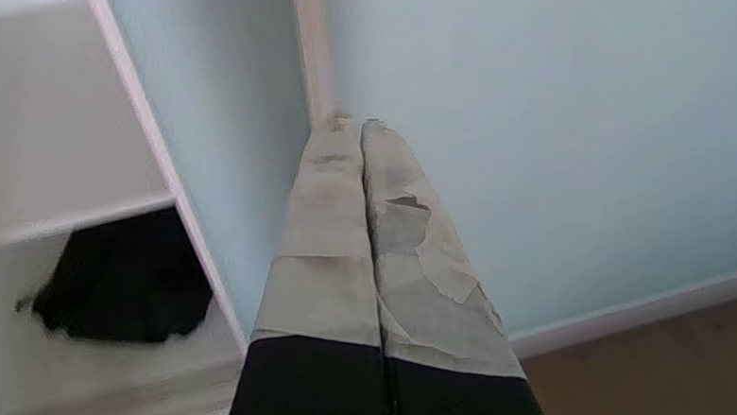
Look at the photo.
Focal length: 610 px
The point at (341, 60) appears at a camera distance of 20.0 in.
Straight-line distance, the point at (13, 62) to the point at (90, 241): 15.8 in.
The estimated depth of the point at (281, 46) from the camera is 20.0 in.
Depth comparison of the point at (179, 63) and the point at (90, 241): the farther is the point at (90, 241).
Seen from the camera, of the point at (23, 348) and the point at (280, 116) the further one is the point at (23, 348).
Measured point to point, the point at (23, 348) and the point at (281, 46) are 35.2 in apart.
